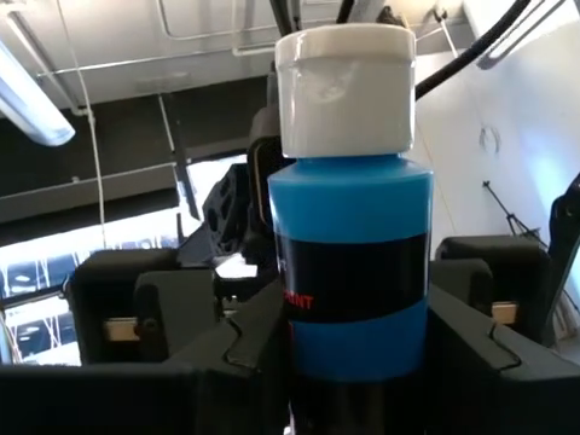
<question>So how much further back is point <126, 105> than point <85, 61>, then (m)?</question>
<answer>0.5 m</answer>
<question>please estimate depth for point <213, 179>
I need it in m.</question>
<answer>3.5 m</answer>
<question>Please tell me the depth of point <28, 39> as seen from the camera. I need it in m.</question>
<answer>2.6 m</answer>
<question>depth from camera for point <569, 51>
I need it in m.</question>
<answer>2.9 m</answer>
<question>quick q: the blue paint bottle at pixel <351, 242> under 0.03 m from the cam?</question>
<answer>nope</answer>
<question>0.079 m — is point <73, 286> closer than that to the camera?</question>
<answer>nope</answer>
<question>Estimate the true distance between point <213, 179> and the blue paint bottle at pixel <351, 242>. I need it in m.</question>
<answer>3.5 m</answer>
